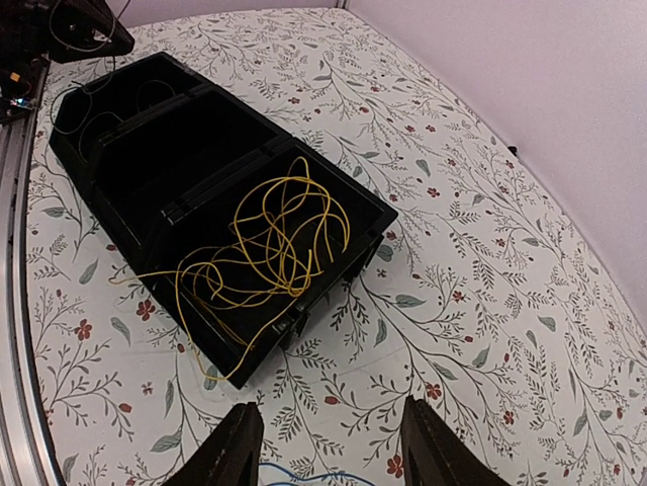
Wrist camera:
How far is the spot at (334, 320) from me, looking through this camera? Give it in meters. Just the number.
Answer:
0.301
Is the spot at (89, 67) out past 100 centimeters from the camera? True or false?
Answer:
False
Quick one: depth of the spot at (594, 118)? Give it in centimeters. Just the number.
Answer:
39.3
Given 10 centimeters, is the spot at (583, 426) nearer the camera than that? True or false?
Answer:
False
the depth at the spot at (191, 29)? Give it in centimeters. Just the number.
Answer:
56.6
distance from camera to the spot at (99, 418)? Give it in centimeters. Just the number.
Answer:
20.9
